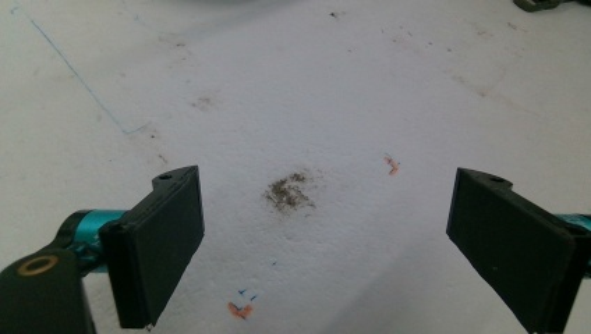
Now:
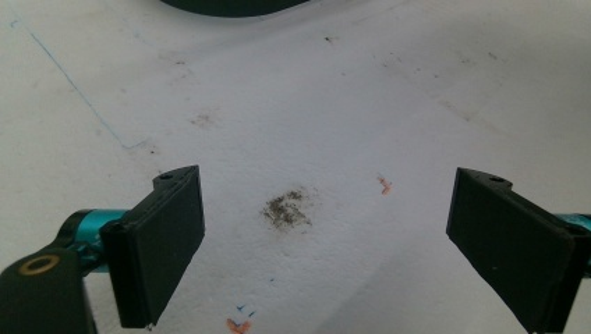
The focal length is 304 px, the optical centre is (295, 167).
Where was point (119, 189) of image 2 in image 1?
[119, 175]
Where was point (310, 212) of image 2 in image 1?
[313, 194]
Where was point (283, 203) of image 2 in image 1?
[286, 186]
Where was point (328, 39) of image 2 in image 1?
[333, 15]
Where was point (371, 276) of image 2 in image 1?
[377, 259]
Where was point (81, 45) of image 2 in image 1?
[80, 30]
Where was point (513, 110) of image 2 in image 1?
[534, 84]
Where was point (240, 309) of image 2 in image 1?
[242, 293]
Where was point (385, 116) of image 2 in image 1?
[394, 93]
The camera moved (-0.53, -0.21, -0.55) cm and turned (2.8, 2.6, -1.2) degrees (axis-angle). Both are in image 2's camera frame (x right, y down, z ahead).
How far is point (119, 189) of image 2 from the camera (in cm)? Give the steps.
Match in image 1: (119, 175)
Lens distortion: small
With the camera's turn undone = (119, 175) rotated by (-2.8, -2.6, 1.2) degrees = (99, 186)
Parallax in x = 99 - 119 = -20 px
Pixels from centre = 99 - 295 = -196 px
Depth = (focal length * move right - pixels from centre * move ahead) / parallax = (304 * (-0.53) - (-196) * (-0.55)) / (-20) = (-161.12 - 107.8) / (-20) = -268.92 / (-20) = 13.4 cm
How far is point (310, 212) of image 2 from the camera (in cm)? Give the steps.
Match in image 1: (313, 194)
Lens distortion: small
With the camera's turn undone = (313, 194) rotated by (-2.8, -2.6, 1.2) degrees = (299, 209)
Parallax in x = 299 - 310 = -11 px
Pixels from centre = 299 - 295 = 4 px
Depth = (focal length * move right - pixels from centre * move ahead) / parallax = (304 * (-0.53) - 4 * (-0.55)) / (-11) = (-161.12 - (-2.2)) / (-11) = -158.92 / (-11) = 14.4 cm
